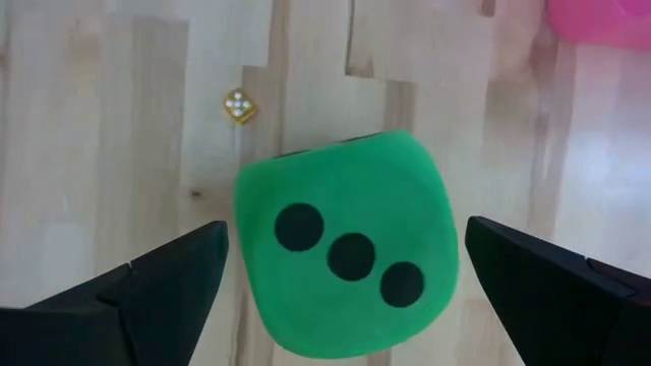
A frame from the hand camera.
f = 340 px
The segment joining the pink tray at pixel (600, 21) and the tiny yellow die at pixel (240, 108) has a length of 207 mm.
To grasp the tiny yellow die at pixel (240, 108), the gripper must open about 17 mm.
